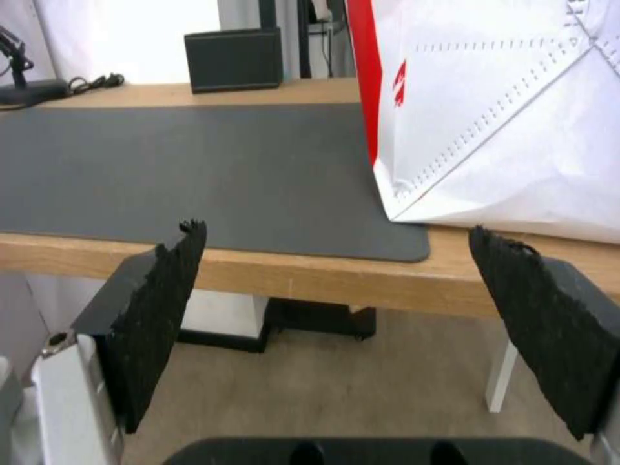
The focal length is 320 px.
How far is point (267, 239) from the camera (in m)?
0.244
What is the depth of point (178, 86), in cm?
83.2
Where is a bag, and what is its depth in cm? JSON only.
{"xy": [491, 95], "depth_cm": 19.4}
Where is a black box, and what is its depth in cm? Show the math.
Pixel: (227, 60)
Opposite edges: (188, 63), (281, 57)
Span in the image = sqrt((281 - 188)^2 + (63 - 57)^2) = 93 px
Actual span ≈ 21.1 cm
Depth = focal length * actual span / span in the image = 320 * 21.1 / 93 = 72.6 cm
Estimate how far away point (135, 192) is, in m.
0.321
